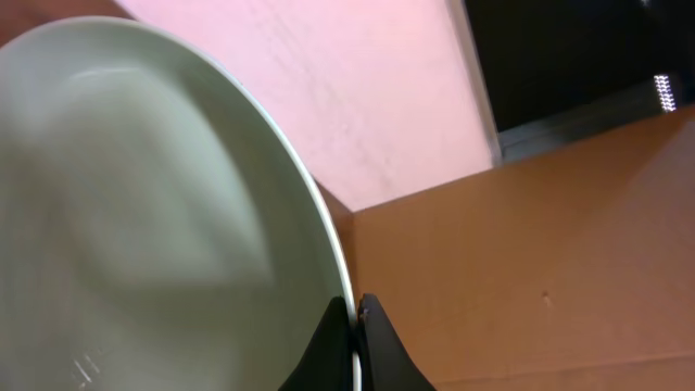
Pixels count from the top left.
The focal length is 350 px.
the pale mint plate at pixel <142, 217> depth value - 132 mm.
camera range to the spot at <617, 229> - 634 mm.
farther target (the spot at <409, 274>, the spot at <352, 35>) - The spot at <409, 274>.
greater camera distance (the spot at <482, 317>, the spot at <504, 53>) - The spot at <482, 317>.
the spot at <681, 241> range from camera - 584 mm.
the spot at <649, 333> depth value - 559 mm.
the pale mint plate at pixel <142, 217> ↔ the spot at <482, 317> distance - 681 mm.
